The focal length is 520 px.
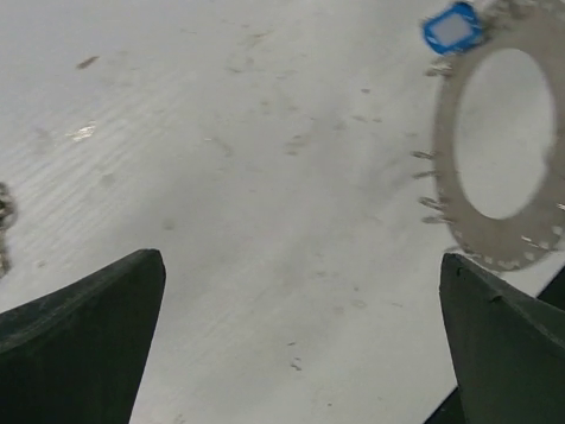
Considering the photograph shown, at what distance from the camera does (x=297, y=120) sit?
354mm

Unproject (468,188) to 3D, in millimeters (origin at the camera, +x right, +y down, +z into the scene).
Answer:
(146, -19, 393)

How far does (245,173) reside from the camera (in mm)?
345

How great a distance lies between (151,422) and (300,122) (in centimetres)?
21.8

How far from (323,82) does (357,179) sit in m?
0.073

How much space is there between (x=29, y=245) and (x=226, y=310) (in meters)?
0.125

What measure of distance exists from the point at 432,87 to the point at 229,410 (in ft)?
0.898

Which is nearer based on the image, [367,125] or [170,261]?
[170,261]

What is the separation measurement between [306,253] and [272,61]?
134 mm

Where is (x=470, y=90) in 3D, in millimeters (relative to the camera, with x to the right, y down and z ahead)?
(148, -95, 391)

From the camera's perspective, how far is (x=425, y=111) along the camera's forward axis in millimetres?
381

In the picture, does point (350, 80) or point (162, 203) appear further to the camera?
point (350, 80)

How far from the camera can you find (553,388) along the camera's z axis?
0.243 ft

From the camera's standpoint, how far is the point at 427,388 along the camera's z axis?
0.388 metres

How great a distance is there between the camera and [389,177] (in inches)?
14.73

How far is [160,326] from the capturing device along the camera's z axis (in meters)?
0.333

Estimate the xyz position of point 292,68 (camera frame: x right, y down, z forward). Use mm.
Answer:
(7, -99, 352)

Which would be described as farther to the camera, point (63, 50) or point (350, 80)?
point (350, 80)

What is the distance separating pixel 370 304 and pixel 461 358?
251mm

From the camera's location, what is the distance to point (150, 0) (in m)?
0.326

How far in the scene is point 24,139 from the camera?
0.309 metres

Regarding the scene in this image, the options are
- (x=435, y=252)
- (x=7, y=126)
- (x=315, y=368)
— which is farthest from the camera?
(x=435, y=252)

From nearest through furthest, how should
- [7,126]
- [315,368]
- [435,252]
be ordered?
[7,126] → [315,368] → [435,252]
